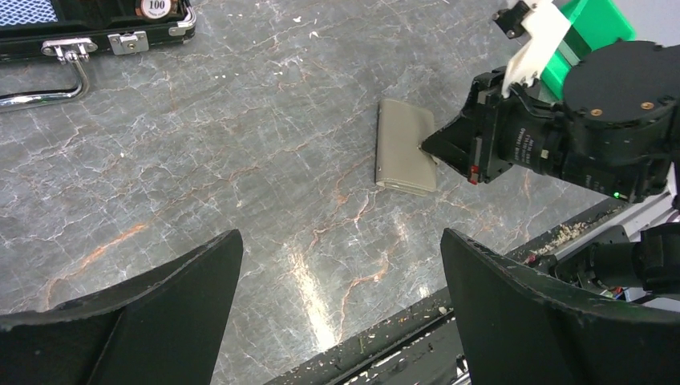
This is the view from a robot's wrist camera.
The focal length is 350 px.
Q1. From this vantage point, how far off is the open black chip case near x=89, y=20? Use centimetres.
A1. 28.4

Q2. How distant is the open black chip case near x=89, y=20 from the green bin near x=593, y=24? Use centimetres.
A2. 73.1

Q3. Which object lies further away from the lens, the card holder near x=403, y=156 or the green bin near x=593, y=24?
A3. green bin

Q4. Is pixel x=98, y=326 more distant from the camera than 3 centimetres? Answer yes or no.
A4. yes

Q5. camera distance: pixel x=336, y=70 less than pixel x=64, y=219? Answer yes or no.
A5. no

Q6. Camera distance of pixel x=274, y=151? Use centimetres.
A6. 35.3

